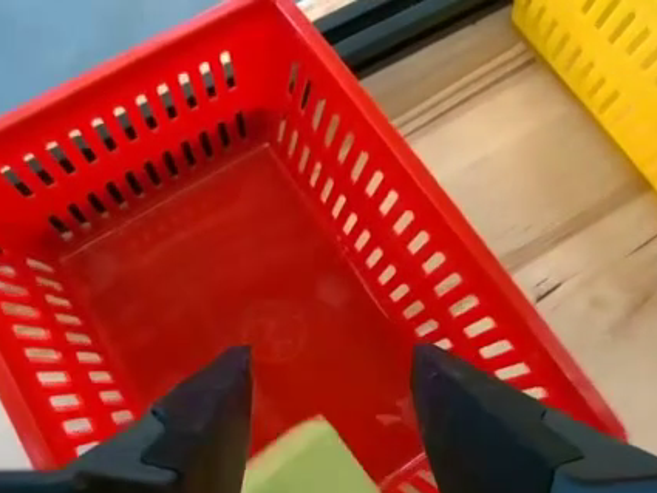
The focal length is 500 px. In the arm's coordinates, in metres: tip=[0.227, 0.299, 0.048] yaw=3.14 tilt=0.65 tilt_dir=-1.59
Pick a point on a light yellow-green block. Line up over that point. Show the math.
Light yellow-green block: at (313, 487)
Spot straight below the gripper: (321, 392)
Offset right in the image ≈ -0.005 m
Offset up in the image ≈ -0.026 m
Image right, in the arm's axes = (cos(yaw), sin(yaw)) = (cos(3.14), sin(3.14)) = (-1.000, 0.002)
Image up, in the arm's axes = (-sin(yaw), cos(yaw)) = (-0.002, -1.000)
Move = offset right × image right + offset up × image up = -0.005 × (-1.000, 0.002) + (-0.026) × (-0.002, -1.000) = (0.005, 0.026) m
Target = tip + move = (0.227, 0.299) + (0.005, 0.026) = (0.232, 0.325) m
Length of the move = √(0.005² + 0.026²) = 0.026 m
Lined up before the move (within 0.02 m)? 0.026 ≥ 0.02, so no
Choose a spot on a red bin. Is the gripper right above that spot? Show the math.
Red bin: at (104, 107)
Spot straight below the gripper: (321, 392)
Offset right in the image ≈ -0.062 m
Offset up in the image ≈ 0.074 m
Image right, in the arm's axes = (cos(yaw), sin(yaw)) = (cos(3.14), sin(3.14)) = (-1.000, 0.002)
Image up, in the arm's axes = (-sin(yaw), cos(yaw)) = (-0.002, -1.000)
Move = offset right × image right + offset up × image up = -0.062 × (-1.000, 0.002) + 0.074 × (-0.002, -1.000) = (0.062, -0.074) m
Target = tip + move = (0.227, 0.299) + (0.062, -0.074) = (0.289, 0.225) m
Length of the move = √(0.062² + (-0.074)²) = 0.097 m
Lined up (within 0.02 m)? 0.097 ≥ 0.02, so no
